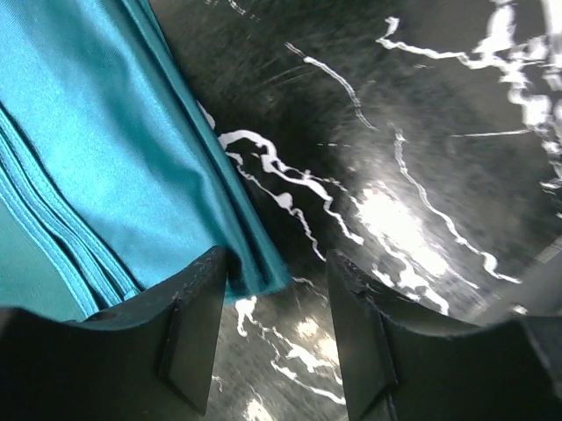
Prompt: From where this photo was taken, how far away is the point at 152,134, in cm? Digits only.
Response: 15.2

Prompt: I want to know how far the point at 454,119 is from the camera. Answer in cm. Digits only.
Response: 14.6

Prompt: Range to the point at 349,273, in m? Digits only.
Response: 0.117

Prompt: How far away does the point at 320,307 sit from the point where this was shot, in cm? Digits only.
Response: 16.7

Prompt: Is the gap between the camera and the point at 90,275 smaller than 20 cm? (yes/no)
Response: yes

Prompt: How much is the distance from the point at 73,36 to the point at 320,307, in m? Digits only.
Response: 0.167

